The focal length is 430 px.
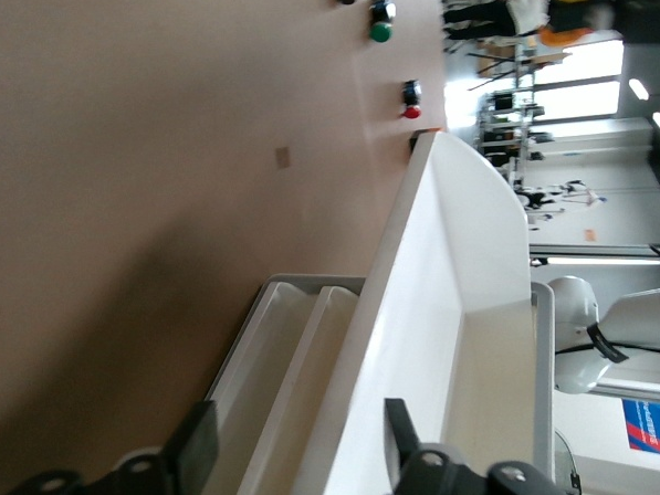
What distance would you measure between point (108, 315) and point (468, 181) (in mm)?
277

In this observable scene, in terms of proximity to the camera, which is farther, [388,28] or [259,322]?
[388,28]

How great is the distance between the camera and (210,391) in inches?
15.49

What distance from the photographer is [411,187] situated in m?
0.260

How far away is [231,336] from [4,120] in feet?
0.852

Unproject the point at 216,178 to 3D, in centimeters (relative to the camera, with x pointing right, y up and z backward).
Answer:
(-10.8, 6.5, -40.7)

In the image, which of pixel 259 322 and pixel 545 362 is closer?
pixel 545 362

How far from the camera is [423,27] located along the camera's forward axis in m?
1.135

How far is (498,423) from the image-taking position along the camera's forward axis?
0.310 metres

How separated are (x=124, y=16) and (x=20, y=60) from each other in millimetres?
93

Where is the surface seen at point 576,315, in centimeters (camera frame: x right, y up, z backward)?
(49.7, -13.7, -85.6)

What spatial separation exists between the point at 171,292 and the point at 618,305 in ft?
2.614

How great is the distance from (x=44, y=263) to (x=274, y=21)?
0.373m

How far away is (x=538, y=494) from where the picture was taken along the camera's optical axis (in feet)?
0.312

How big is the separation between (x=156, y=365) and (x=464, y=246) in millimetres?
267

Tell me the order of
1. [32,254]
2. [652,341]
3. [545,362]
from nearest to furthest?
[32,254], [545,362], [652,341]

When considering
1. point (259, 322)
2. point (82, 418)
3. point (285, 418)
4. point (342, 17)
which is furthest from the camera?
point (342, 17)

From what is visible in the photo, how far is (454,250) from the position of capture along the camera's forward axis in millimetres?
347

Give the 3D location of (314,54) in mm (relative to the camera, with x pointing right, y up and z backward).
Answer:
(-21, 262, -585)

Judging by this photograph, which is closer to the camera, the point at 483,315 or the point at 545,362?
the point at 545,362

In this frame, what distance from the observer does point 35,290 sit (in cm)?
26.0

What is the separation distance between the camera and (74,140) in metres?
0.282

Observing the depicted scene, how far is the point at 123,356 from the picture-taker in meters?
0.315
